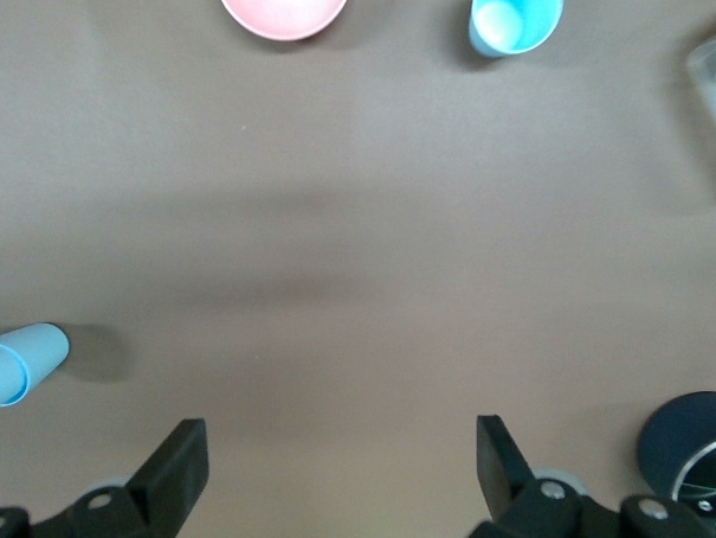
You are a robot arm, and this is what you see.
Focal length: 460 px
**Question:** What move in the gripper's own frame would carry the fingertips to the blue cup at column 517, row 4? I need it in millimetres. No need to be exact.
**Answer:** 155 mm right / 273 mm up / 317 mm forward.

